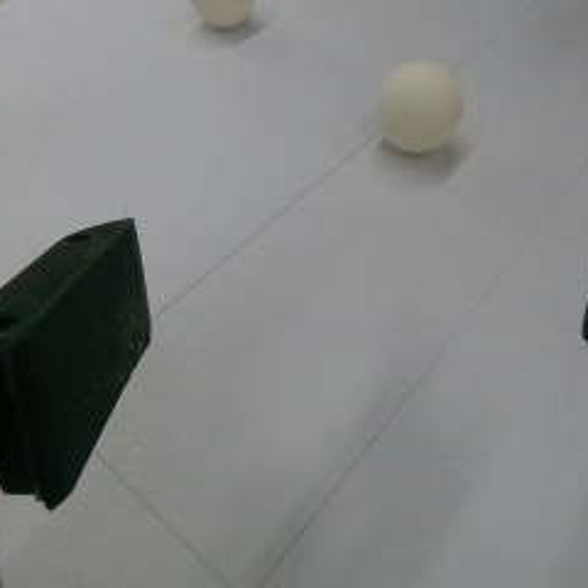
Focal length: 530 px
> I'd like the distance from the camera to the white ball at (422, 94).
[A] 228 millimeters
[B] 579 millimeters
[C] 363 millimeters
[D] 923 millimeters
A
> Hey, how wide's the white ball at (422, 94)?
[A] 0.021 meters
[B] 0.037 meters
B
